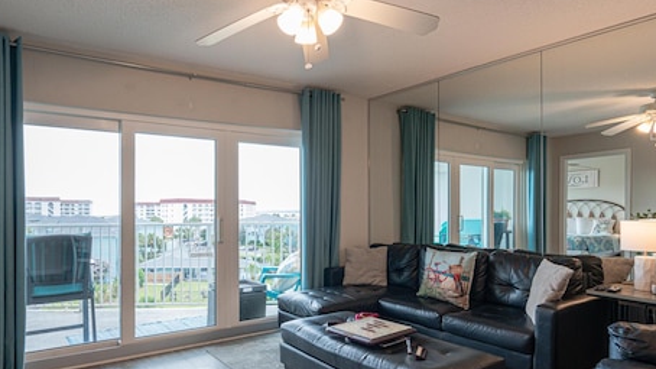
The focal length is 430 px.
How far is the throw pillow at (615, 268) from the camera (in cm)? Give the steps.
Edges: (601, 265), (633, 265)
Physical size ~ 23.6 cm
Size in the image = 633 - 601 = 32 px
Depth = focal length * physical size / size in the image = 430 * 23.6 / 32 = 317.1 cm
